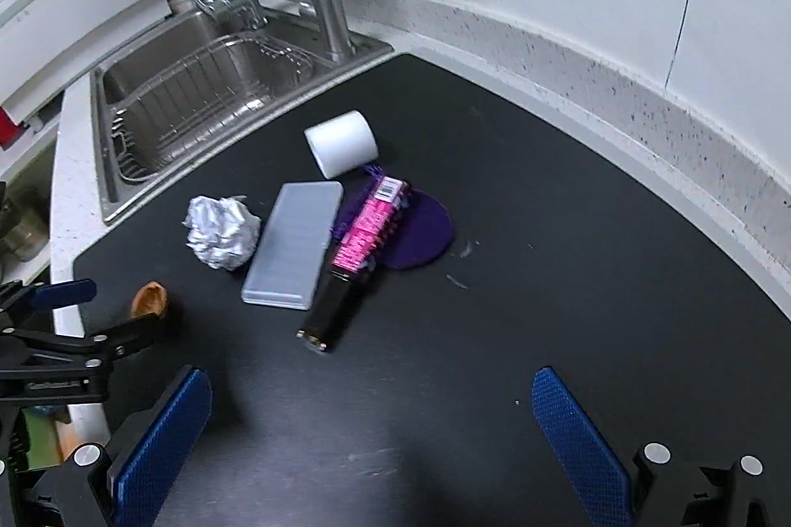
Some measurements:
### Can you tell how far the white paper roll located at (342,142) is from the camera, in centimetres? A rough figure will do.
About 29 cm.

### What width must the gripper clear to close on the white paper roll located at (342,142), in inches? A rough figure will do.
About 2 in.

